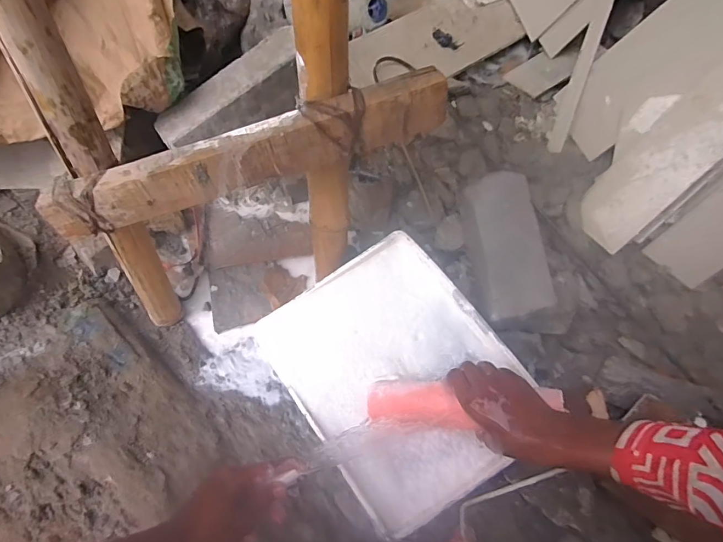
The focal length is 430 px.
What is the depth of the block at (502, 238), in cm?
67.5
